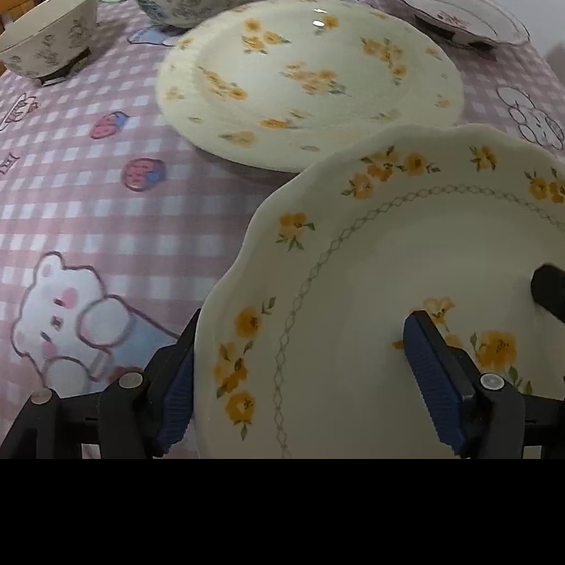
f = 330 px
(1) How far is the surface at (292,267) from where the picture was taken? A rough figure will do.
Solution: Approximately 12 centimeters
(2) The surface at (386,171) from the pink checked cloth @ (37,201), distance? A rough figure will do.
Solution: Approximately 22 centimeters
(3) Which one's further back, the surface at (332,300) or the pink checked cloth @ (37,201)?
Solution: The pink checked cloth @ (37,201)
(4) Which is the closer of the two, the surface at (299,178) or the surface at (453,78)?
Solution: The surface at (299,178)
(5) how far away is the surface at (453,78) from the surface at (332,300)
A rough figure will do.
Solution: Approximately 17 centimeters
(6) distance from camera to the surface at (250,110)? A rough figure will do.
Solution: Approximately 20 centimeters
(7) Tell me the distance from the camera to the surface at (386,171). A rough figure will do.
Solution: Approximately 13 centimeters
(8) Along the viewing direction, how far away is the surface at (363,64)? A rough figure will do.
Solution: Approximately 23 centimeters
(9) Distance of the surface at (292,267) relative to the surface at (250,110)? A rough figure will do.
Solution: Approximately 13 centimeters
